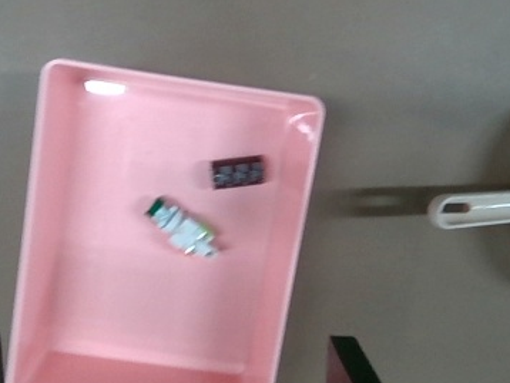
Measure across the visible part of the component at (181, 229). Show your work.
True size ≈ 8.3 cm
Endpoints: (150, 208), (216, 253)
Size in the image = √((216 − 150)² + (253 − 208)²) = 80 px
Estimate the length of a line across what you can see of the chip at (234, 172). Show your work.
True size ≈ 5.6 cm
Endpoints: (211, 175), (266, 169)
Size in the image = √((266 − 211)² + (175 − 169)²) = 55 px
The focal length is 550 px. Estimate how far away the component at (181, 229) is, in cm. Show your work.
Distance from the camera = focal length × true size / size in the image = 550 × 8.3 / 80 = 57.1 cm
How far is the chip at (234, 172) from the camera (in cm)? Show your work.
Distance from the camera = focal length × true size / size in the image = 550 × 5.6 / 55 = 56.0 cm
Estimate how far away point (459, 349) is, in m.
0.618
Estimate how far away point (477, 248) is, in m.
0.605
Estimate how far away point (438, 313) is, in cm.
61.2
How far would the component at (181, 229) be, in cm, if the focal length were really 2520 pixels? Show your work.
Distance from the camera = focal length × true size / size in the image = 2520 × 8.3 / 80 = 261.4 cm
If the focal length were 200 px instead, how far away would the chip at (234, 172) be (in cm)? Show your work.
Distance from the camera = focal length × true size / size in the image = 200 × 5.6 / 55 = 20.4 cm
